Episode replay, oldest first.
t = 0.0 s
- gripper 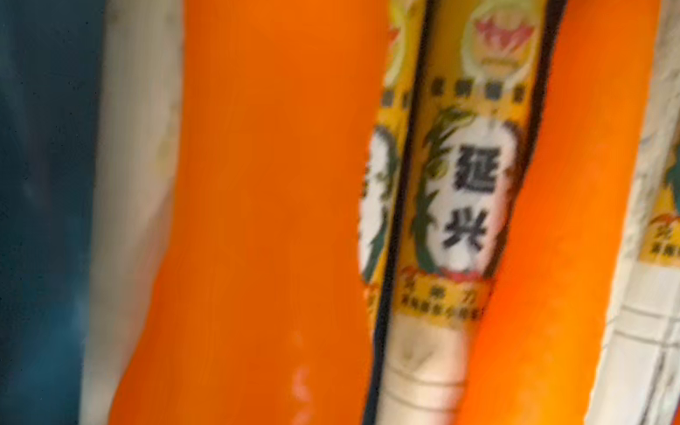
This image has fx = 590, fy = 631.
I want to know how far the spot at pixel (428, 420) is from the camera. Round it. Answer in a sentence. Measured from the camera, the spot at pixel (428, 420) is 13 cm away.
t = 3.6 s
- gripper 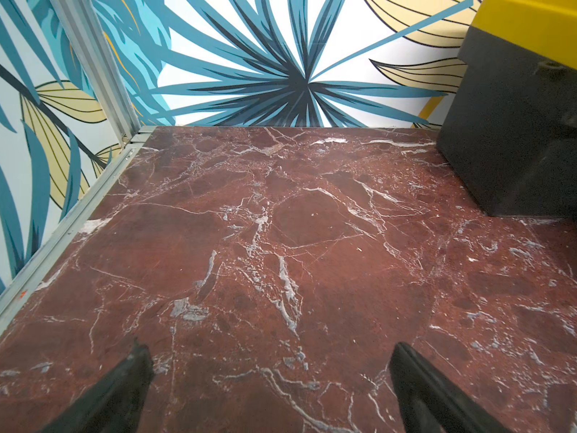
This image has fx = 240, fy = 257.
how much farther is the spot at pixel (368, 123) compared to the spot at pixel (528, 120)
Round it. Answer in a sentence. With the spot at pixel (528, 120) set to zero depth, the spot at pixel (368, 123) sits at 21 cm.
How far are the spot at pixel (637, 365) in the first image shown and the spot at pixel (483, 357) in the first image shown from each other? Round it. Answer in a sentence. Going straight from the spot at pixel (637, 365) in the first image shown to the spot at pixel (483, 357) in the first image shown covers 5 cm.
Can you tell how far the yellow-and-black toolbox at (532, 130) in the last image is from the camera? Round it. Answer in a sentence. The distance from the camera to the yellow-and-black toolbox at (532, 130) in the last image is 22 cm.
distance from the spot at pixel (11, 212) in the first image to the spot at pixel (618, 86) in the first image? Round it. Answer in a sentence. The 3D distance between the spot at pixel (11, 212) in the first image and the spot at pixel (618, 86) in the first image comes to 12 cm.
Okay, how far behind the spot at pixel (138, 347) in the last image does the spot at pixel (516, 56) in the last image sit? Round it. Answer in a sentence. Behind the spot at pixel (138, 347) in the last image, at a greater camera distance, sits the spot at pixel (516, 56) in the last image, by 5 cm.
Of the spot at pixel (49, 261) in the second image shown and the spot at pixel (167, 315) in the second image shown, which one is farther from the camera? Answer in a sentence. Comparing how far the spot at pixel (167, 315) in the second image shown and the spot at pixel (49, 261) in the second image shown are from the camera, the farther is the spot at pixel (49, 261) in the second image shown.
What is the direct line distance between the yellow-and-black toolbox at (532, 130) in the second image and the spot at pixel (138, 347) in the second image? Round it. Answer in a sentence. The yellow-and-black toolbox at (532, 130) in the second image and the spot at pixel (138, 347) in the second image sit about 36 cm from each other.
